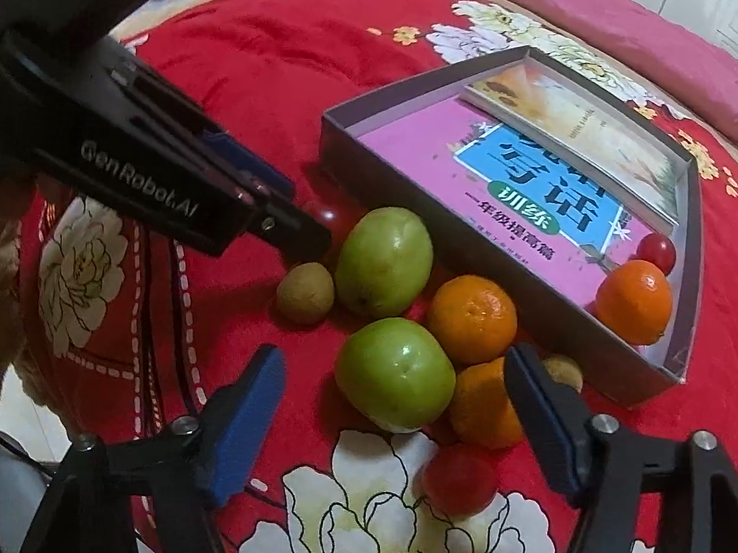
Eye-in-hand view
**need distance the green fruit at pixel (394, 375) to the small brown fruit at pixel (306, 292)
Measure in centimetres. Reply in plain English.**
Estimated: 5.6 centimetres.

**Could you tell me whether the small brown fruit at pixel (306, 292) would fit into a gap 4.7 centimetres wide?**
Yes.

**How far does the camera sit from the small brown fruit at pixel (306, 292) in centimetres? Reply in plain English.**
The small brown fruit at pixel (306, 292) sits about 14.9 centimetres away.

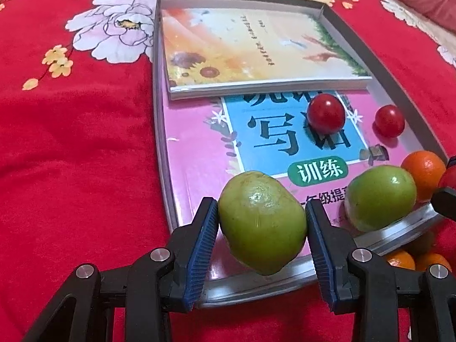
**Could you tell me whether the green fruit at pixel (262, 222) would fit into a gap 3 centimetres wide?**
No.

**How far does the camera sit from the green fruit at pixel (262, 222) in centimetres? Reply in plain English.**
The green fruit at pixel (262, 222) sits about 9.9 centimetres away.

